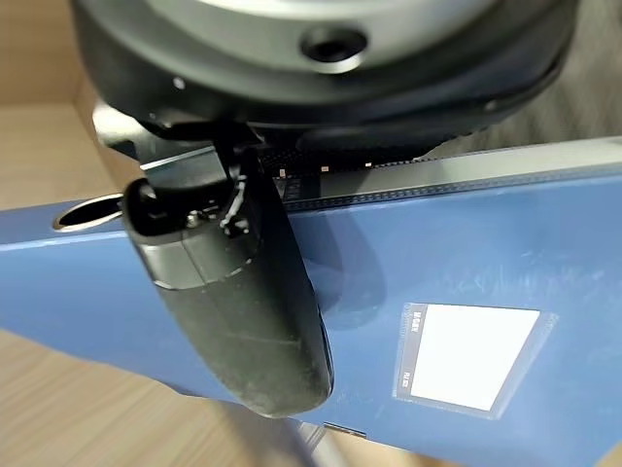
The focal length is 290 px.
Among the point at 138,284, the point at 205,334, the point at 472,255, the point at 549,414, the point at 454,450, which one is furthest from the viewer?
the point at 454,450

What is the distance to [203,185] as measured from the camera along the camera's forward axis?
6.1 cm

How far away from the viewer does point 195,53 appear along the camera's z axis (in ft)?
0.142

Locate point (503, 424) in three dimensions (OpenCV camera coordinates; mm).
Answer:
(106, 101, 160)

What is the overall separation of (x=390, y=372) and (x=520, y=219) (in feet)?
0.318

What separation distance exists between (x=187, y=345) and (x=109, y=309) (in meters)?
0.038

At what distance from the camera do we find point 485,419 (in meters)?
0.161

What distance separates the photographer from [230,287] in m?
0.060

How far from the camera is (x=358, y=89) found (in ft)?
0.155

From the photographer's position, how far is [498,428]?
164 mm

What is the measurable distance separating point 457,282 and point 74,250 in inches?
5.48

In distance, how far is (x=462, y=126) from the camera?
6.0 cm

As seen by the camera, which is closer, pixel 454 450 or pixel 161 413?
pixel 454 450

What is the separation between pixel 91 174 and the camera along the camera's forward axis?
0.437 metres

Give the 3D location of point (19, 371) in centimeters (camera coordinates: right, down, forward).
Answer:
(-36.7, 16.3, 36.2)

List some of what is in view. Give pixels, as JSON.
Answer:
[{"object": "white label", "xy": [473, 356]}]

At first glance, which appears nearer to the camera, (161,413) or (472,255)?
(472,255)

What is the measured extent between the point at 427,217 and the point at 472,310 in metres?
0.049
